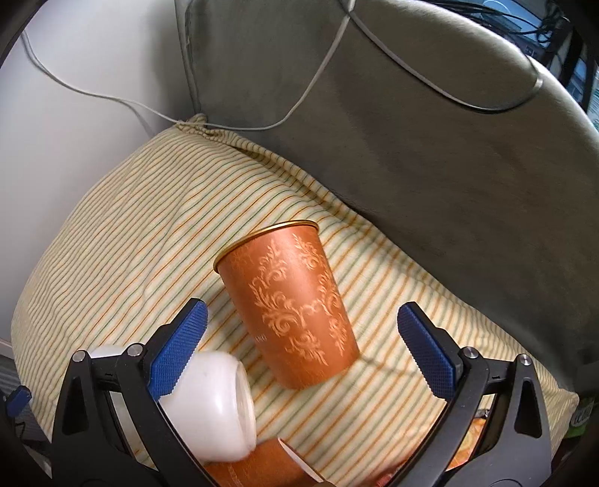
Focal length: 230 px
- the copper-orange patterned cup real width: 0.054 metres.
- the soft beige striped cushion camera distance: 0.180 metres.
- spatial distance the copper-orange patterned cup near (275, 272) to the soft beige striped cushion near (136, 249): 0.161 metres.
